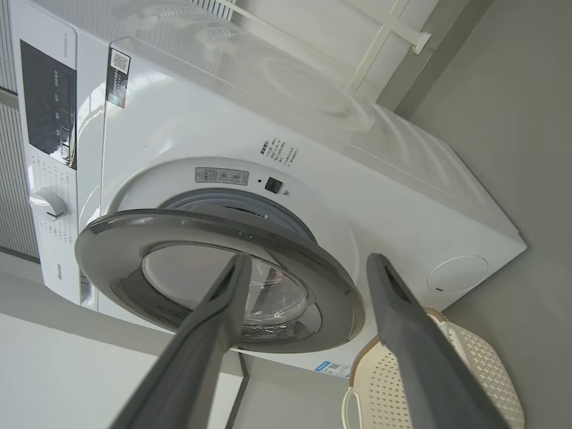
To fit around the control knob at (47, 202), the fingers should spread 0.049 m.
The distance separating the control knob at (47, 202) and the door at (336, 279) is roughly 0.473 m.
